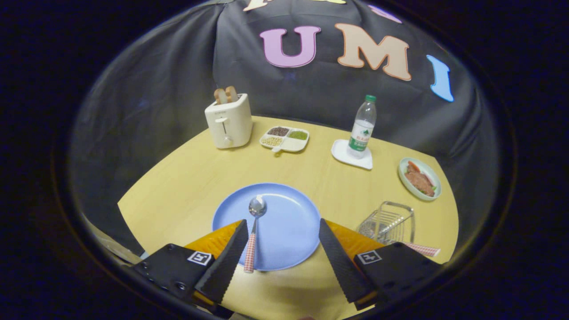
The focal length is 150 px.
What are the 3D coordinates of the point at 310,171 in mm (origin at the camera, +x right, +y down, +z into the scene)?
(61, 17, 395)

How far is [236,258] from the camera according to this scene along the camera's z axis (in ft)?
0.30

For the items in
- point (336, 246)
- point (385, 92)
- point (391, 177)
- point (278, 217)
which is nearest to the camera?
point (336, 246)

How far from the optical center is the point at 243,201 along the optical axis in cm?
29.9

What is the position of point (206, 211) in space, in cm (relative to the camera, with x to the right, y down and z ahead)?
(-18.7, 12.1, 28.5)

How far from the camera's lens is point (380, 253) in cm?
6.1

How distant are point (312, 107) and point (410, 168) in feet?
1.76

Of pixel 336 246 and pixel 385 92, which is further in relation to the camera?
pixel 385 92

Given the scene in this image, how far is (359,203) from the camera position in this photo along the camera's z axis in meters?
0.30

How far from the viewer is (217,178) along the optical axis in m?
0.37

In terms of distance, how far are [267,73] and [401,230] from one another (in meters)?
0.88

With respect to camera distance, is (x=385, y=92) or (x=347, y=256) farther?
(x=385, y=92)

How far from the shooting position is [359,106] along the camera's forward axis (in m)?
0.56

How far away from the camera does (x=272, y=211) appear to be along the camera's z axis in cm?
28.6

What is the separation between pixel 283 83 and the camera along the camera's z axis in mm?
618

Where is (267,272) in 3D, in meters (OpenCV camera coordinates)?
(-0.035, 0.212, 0.184)

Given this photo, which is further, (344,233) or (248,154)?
(248,154)

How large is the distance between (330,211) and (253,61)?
33.16 inches

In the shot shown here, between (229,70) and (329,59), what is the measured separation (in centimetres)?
57.2

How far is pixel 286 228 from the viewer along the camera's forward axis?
255 mm

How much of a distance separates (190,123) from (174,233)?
84.4cm

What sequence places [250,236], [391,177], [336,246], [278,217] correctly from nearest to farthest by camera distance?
[336,246]
[250,236]
[278,217]
[391,177]

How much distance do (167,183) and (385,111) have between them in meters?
0.92
